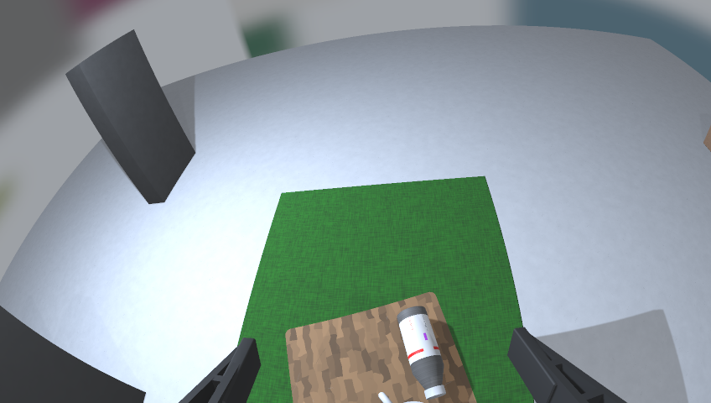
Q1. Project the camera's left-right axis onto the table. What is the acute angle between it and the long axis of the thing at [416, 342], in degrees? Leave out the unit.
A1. 80

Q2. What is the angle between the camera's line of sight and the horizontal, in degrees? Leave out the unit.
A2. 44

